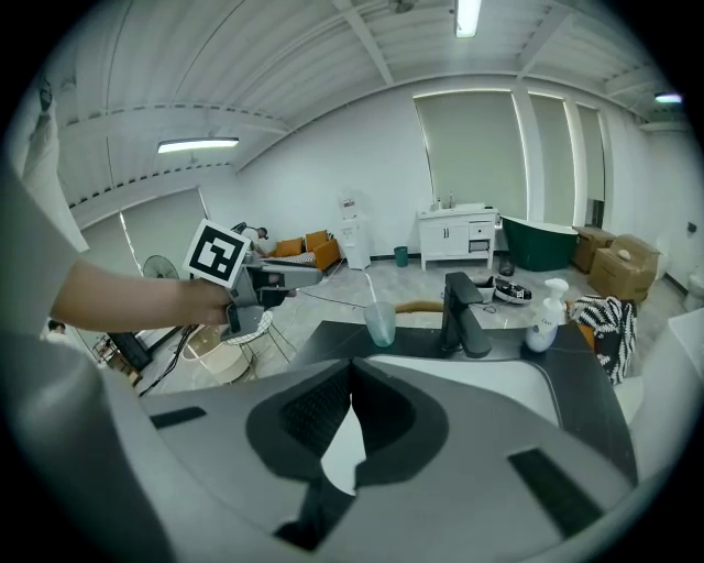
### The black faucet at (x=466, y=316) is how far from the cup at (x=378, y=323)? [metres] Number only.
0.19

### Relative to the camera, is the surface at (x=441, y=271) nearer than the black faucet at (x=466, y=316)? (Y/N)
N.

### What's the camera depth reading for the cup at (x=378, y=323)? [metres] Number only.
0.37

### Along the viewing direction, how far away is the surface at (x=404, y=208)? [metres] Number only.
2.38

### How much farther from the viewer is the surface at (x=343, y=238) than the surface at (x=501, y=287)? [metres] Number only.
1.36

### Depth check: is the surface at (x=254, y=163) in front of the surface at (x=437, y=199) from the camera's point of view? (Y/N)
N.

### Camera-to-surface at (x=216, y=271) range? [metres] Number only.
0.16

